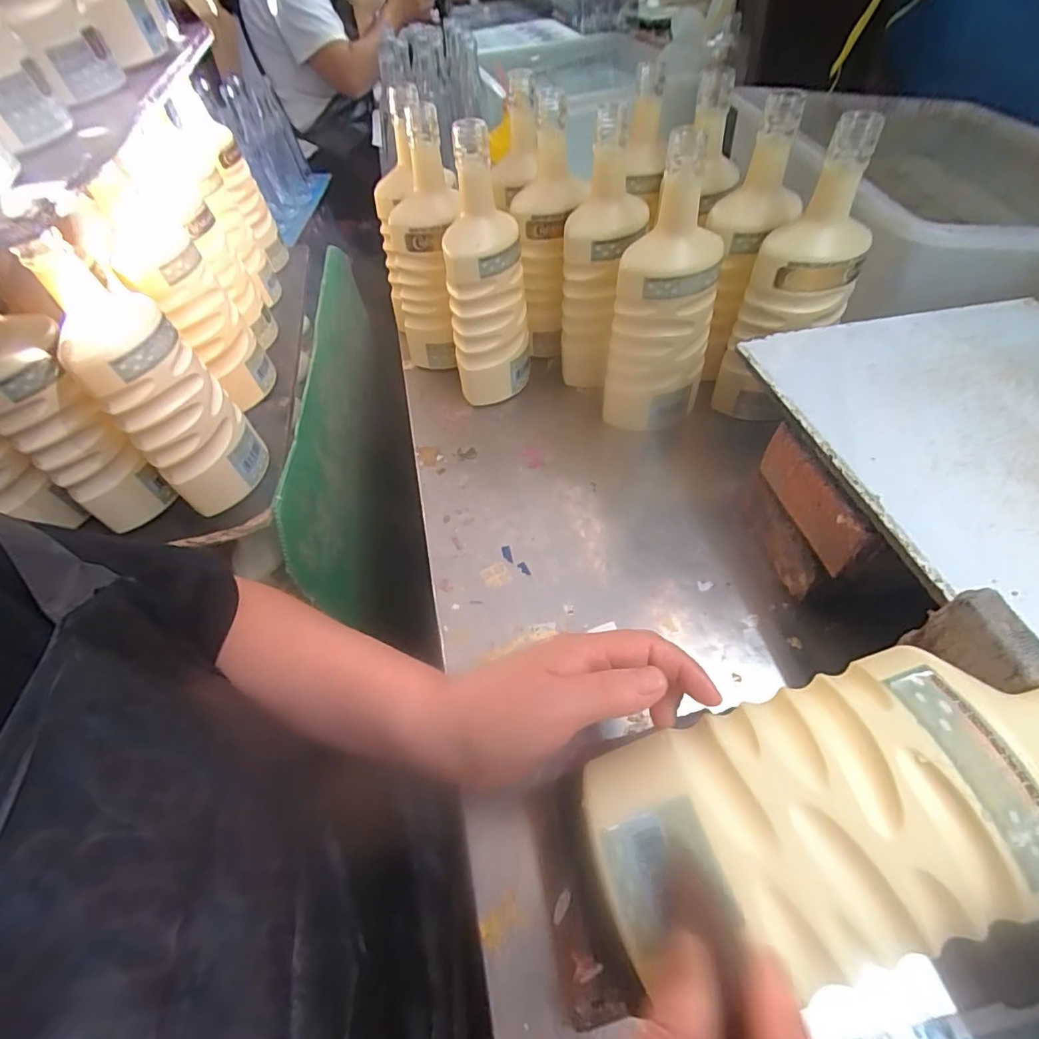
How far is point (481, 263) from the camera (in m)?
0.48
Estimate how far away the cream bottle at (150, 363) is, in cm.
41.8
